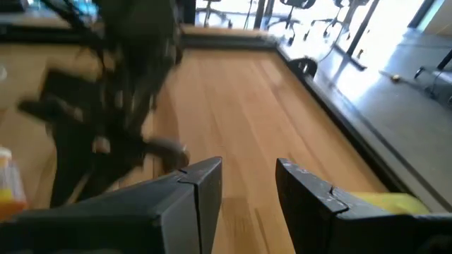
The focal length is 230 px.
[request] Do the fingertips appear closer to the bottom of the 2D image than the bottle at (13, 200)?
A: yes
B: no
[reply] B: no
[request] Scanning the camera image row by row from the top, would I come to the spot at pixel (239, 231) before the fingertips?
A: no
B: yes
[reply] A: no
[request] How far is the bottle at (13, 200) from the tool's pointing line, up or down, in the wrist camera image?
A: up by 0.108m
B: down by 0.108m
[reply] B: down by 0.108m
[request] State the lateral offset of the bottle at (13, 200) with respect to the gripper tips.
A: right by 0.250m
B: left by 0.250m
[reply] B: left by 0.250m
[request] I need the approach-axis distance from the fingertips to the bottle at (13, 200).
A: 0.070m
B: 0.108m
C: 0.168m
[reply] B: 0.108m
